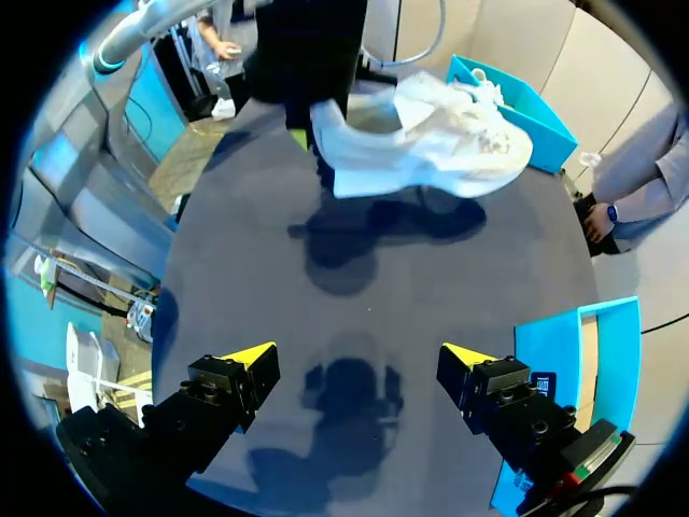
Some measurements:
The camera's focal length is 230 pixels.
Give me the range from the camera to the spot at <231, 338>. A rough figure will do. 29 centimeters
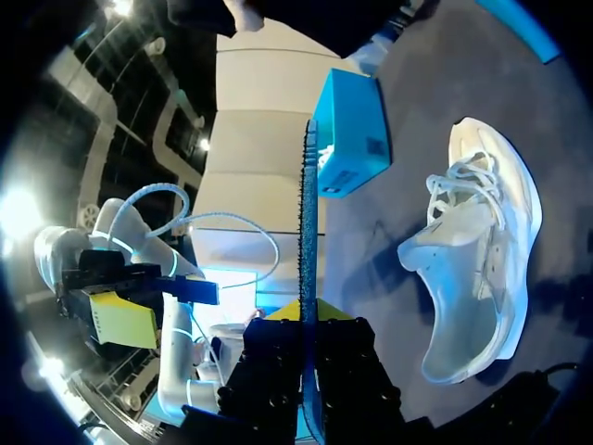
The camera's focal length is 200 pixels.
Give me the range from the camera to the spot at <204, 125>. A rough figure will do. 440 centimeters
